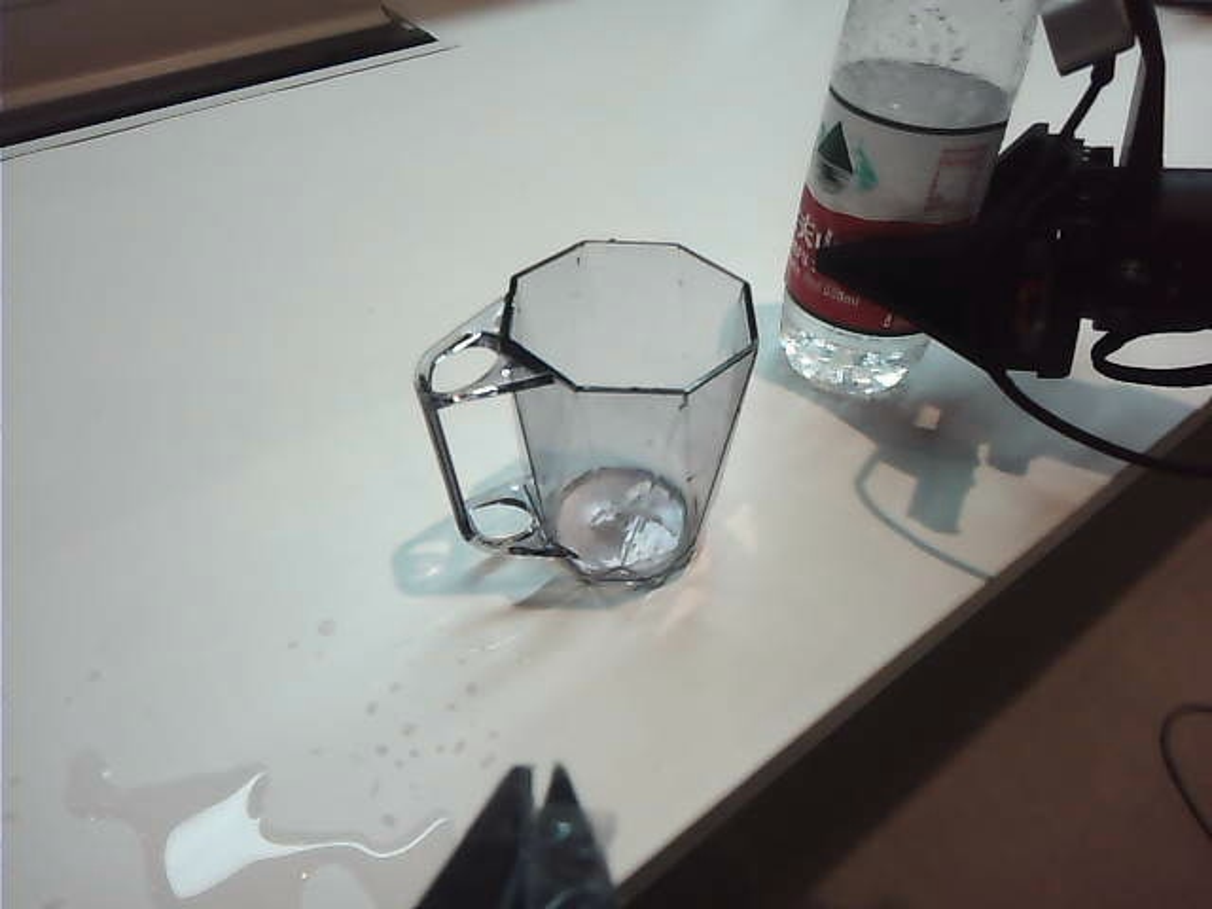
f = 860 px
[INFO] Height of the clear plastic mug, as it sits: 10.3cm
